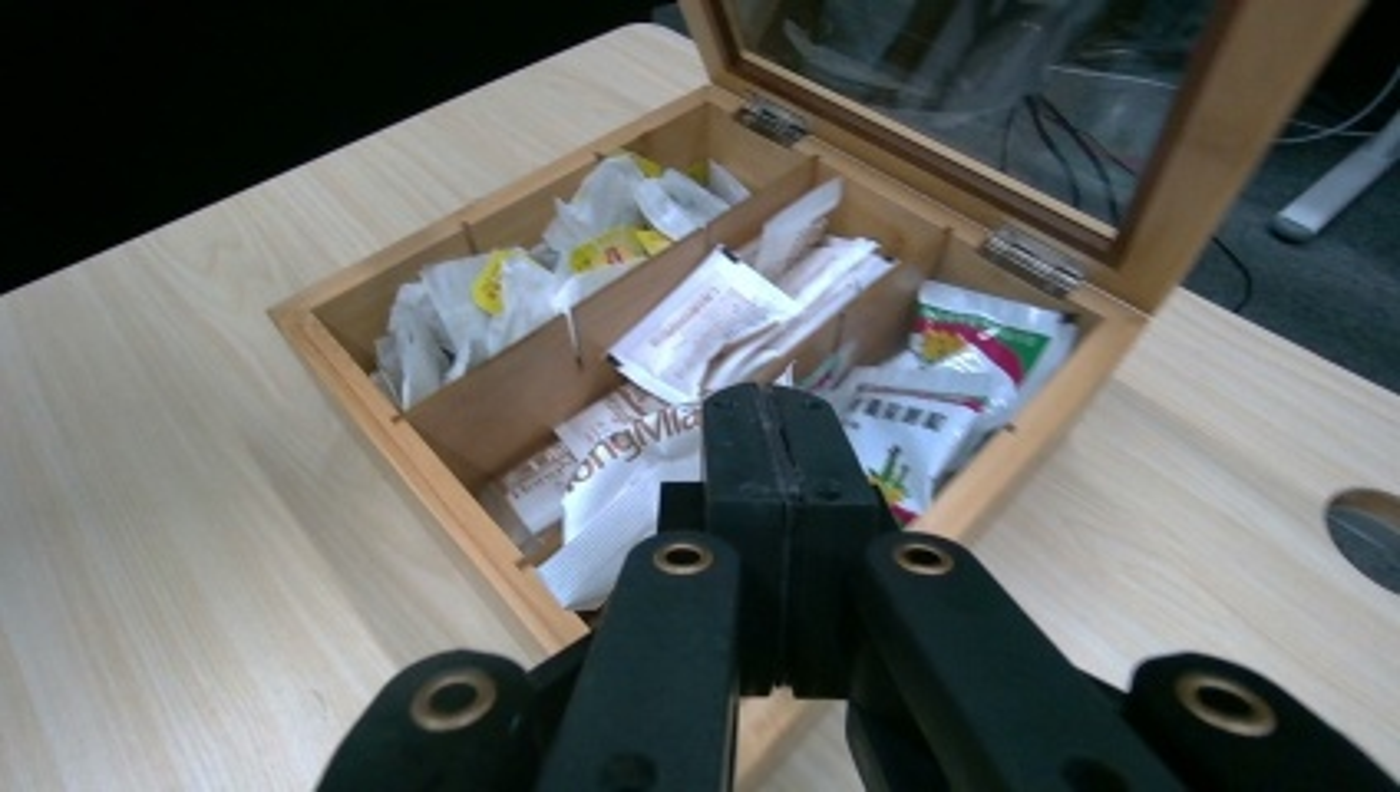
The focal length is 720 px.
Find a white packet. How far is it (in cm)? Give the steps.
Location: (728, 305)
Endpoints: (645, 386), (757, 278)
Size in pixels = √((757 - 645)² + (386 - 278)²) = 156 px
Physical size ≈ 6.4 cm
Depth = focal length × physical size / size in pixels = 720 × 6.4 / 156 = 29.5 cm
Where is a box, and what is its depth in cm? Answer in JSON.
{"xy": [1091, 259], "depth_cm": 25.9}
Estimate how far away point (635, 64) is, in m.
0.519
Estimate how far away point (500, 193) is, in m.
0.307
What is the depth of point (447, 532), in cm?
21.0
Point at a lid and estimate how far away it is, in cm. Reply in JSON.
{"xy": [1081, 117], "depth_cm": 21.9}
